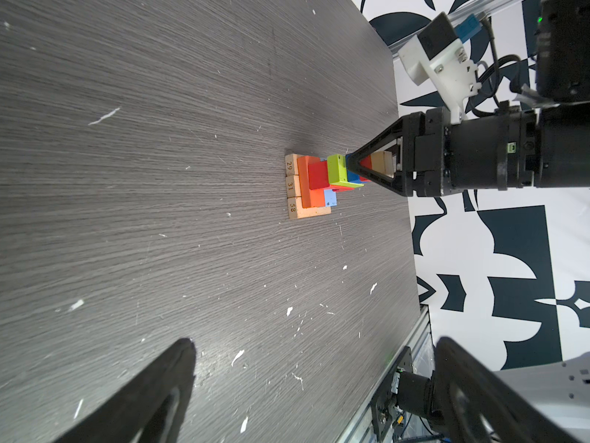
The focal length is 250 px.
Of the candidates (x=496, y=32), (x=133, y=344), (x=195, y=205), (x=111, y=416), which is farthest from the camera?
(x=496, y=32)

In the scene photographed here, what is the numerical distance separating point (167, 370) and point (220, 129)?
20.7 cm

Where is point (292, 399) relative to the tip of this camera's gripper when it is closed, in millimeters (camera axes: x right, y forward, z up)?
(-7, 197, -144)

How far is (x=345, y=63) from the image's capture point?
0.45 meters

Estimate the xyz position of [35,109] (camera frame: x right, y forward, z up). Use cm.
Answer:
(-15.1, 15.3, 6.1)

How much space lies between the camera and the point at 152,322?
0.19 metres

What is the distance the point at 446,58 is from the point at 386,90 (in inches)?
18.26

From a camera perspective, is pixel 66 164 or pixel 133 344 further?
pixel 133 344

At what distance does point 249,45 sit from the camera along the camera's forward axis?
27.8 cm

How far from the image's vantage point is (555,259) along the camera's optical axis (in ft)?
1.76

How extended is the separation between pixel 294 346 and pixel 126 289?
0.627 feet

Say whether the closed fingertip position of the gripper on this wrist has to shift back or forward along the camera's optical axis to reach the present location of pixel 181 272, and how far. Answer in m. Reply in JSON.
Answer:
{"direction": "forward", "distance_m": 0.113}

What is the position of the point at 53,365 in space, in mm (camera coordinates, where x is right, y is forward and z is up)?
(-136, 154, -76)

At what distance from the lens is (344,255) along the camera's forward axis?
0.40 metres

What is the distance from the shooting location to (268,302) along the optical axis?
275mm

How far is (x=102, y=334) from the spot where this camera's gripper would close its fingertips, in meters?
0.15

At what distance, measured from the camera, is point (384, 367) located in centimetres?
48.0

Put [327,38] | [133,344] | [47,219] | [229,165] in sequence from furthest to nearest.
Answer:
[327,38], [229,165], [133,344], [47,219]

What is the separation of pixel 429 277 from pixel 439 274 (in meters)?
0.03

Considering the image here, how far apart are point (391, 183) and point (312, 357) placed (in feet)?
0.75

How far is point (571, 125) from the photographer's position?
0.477ft

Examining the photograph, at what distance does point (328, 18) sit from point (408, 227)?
0.50 metres

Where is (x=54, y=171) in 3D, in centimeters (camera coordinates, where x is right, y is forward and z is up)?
(-14.3, 15.8, 2.9)

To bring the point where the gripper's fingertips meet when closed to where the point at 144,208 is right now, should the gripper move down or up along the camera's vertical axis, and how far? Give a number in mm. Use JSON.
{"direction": "up", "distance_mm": 57}

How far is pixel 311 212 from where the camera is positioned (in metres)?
0.32

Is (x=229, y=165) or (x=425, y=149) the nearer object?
(x=425, y=149)

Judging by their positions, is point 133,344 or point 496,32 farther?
point 496,32
